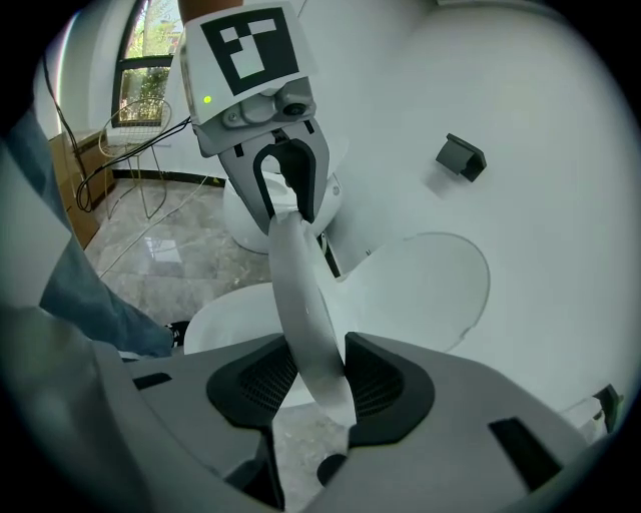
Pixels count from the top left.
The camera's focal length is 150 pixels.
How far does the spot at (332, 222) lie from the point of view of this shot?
122.9 cm
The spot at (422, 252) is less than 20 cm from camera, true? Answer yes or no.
No
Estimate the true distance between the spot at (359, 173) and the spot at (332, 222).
43.9 cm
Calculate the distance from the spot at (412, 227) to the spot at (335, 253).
61.6 cm
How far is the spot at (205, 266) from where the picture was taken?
76.6 cm
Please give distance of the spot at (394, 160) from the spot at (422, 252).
68.5 cm
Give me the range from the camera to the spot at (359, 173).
98.2 cm
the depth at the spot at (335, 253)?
116.3 cm
